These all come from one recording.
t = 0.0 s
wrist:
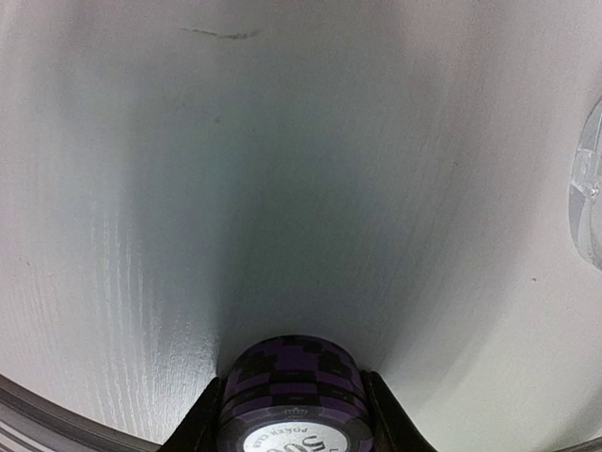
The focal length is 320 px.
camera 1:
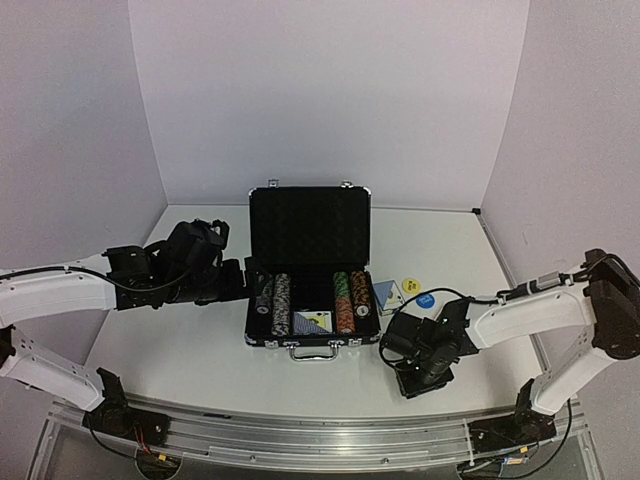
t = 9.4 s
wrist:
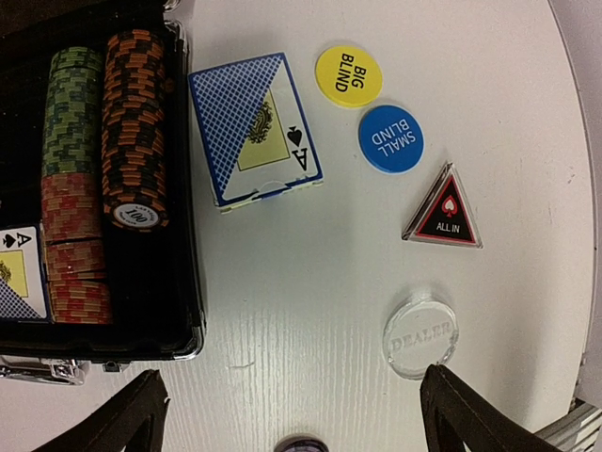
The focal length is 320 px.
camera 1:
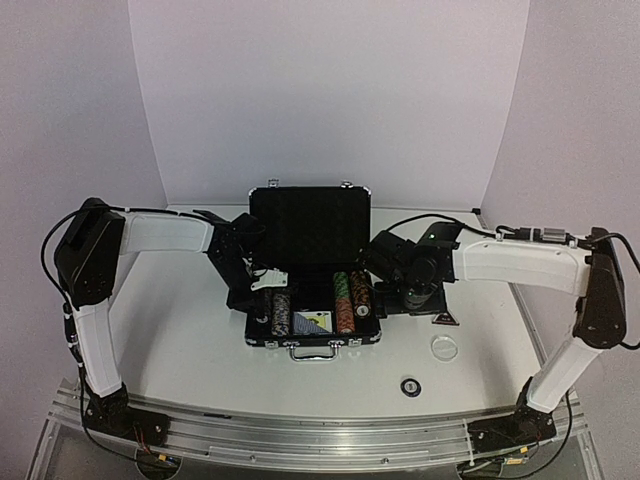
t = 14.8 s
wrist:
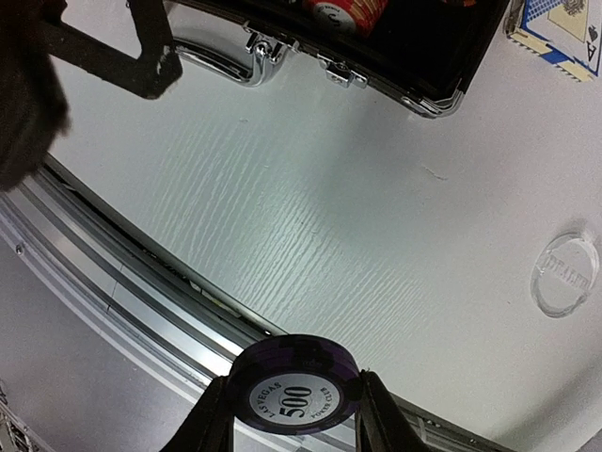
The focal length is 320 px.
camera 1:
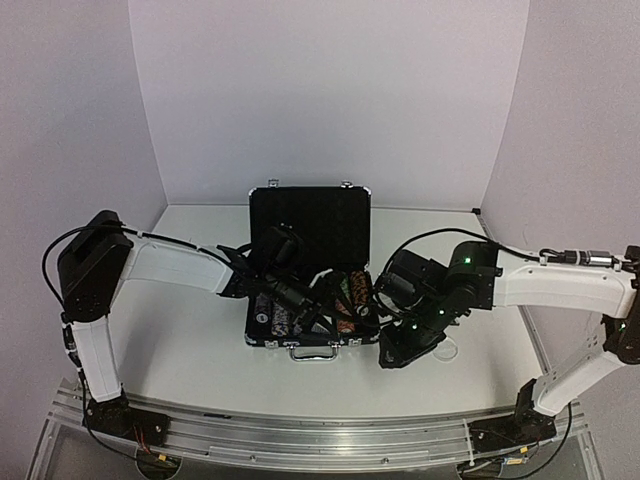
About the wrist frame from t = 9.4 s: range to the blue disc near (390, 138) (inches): 8.5
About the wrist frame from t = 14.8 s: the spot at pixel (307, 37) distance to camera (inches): 5.5
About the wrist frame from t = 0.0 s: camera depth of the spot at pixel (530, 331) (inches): 3.5
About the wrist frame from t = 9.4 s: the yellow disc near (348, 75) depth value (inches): 8.4
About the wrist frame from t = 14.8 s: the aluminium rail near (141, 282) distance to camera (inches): 9.0
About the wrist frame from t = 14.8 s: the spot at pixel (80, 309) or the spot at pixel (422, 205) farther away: spot at pixel (80, 309)
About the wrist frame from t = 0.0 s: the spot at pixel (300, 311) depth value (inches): 3.3
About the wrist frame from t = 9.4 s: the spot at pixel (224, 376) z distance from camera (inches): 8.0
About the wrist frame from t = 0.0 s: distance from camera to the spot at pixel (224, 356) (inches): 3.5
